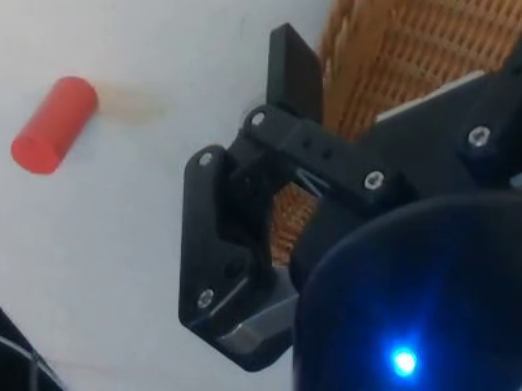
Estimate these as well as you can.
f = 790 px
What would a ruler say the red cylinder is, lengthwise? (in cm) Tell me briefly.
Looks like 6.7 centimeters.
Ignore everything else; how wide is the red cylinder? (in cm) Tell me briefly.
I'd say 2.7 centimeters.
